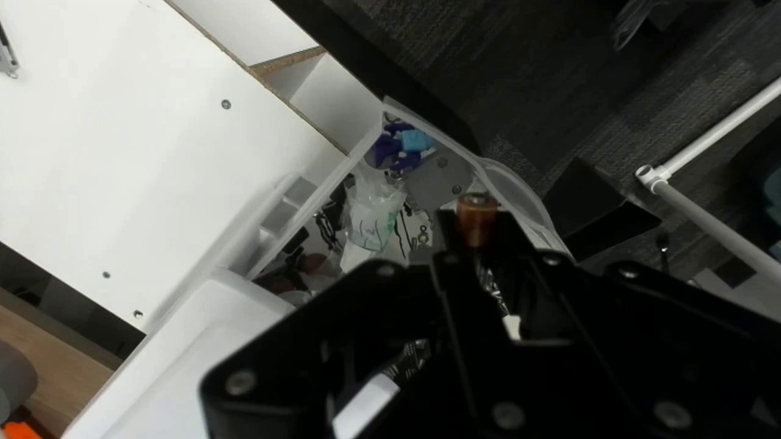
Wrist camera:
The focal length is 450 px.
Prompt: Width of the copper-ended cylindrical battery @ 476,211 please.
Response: Approximately 1.2 centimeters.

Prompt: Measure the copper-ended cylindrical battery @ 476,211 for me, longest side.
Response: It measures roughly 1.9 centimeters.

